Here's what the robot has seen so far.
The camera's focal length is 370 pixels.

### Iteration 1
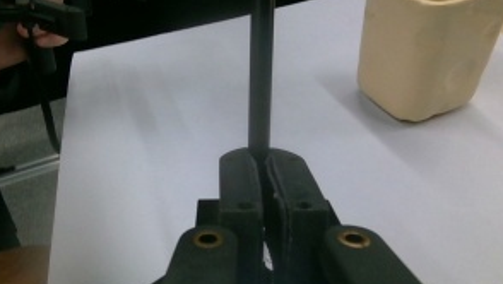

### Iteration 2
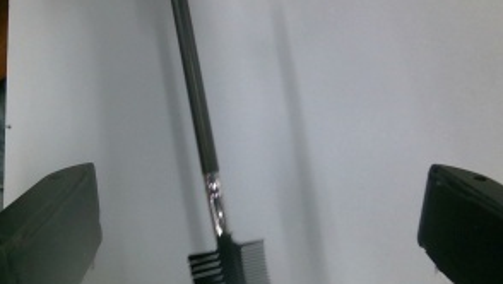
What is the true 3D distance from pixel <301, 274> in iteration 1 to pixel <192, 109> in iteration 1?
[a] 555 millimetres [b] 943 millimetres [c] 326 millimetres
[c] 326 millimetres
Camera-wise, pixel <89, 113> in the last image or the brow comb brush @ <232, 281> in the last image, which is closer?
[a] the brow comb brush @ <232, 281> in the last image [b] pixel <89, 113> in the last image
[a] the brow comb brush @ <232, 281> in the last image

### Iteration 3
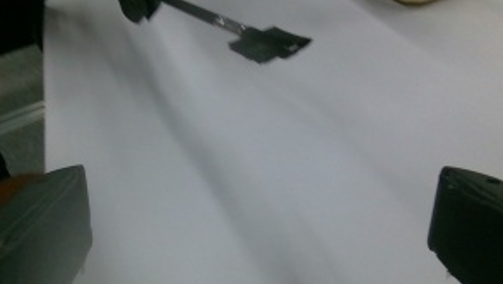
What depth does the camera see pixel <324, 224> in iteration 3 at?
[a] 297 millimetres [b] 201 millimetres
[b] 201 millimetres

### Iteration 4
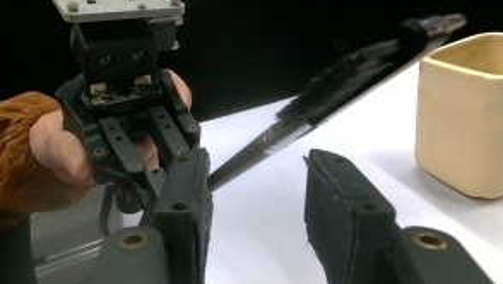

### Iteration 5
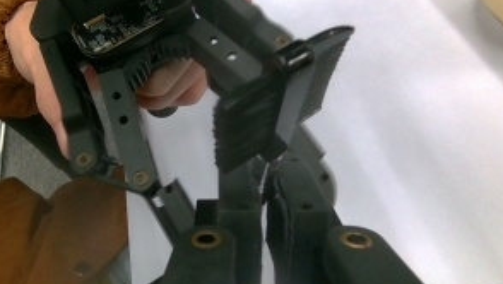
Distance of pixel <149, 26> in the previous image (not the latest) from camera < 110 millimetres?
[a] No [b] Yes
[a] No
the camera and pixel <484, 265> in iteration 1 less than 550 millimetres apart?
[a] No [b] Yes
[b] Yes
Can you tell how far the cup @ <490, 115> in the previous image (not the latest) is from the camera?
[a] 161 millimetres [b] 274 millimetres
[b] 274 millimetres
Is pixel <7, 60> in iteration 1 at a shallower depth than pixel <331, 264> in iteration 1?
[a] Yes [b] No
[b] No
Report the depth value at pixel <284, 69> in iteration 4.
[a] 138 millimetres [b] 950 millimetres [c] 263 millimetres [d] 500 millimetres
[b] 950 millimetres
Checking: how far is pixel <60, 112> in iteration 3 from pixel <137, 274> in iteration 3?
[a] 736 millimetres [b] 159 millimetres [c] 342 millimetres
[b] 159 millimetres
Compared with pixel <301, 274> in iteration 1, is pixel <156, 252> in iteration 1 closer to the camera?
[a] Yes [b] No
[b] No
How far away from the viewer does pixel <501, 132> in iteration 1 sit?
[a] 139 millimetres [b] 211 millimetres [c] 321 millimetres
[c] 321 millimetres
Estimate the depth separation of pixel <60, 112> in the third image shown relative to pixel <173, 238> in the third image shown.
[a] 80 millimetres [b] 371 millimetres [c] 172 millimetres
[a] 80 millimetres
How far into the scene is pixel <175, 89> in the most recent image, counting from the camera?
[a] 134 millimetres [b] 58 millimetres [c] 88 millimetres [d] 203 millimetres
[d] 203 millimetres
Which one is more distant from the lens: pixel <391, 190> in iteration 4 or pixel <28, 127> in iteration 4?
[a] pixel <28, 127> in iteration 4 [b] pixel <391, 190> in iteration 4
[b] pixel <391, 190> in iteration 4
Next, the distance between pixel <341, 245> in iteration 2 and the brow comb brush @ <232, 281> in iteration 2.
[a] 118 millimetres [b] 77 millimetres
[b] 77 millimetres
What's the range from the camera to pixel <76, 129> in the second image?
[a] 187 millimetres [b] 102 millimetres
[a] 187 millimetres
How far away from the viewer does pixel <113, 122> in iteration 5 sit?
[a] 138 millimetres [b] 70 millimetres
[a] 138 millimetres
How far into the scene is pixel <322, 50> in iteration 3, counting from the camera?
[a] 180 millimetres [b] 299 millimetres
[b] 299 millimetres
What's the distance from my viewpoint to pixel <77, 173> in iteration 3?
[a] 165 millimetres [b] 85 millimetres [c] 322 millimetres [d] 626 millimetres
[b] 85 millimetres
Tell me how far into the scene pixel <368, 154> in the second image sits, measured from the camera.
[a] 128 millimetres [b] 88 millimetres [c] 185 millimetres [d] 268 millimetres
[c] 185 millimetres
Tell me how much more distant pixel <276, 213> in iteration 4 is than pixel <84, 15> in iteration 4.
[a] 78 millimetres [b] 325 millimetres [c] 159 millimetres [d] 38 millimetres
[c] 159 millimetres
